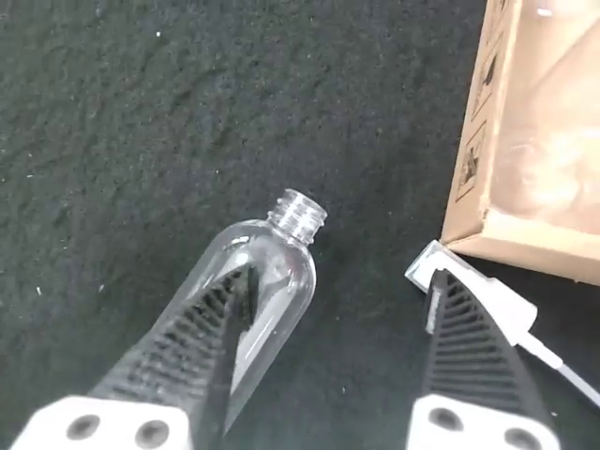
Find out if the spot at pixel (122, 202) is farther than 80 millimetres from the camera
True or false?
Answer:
true
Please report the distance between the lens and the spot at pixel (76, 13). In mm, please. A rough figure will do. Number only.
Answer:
201
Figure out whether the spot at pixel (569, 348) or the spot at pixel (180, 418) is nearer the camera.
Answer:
spot at pixel (180, 418)
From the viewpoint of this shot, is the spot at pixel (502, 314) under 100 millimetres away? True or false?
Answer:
false
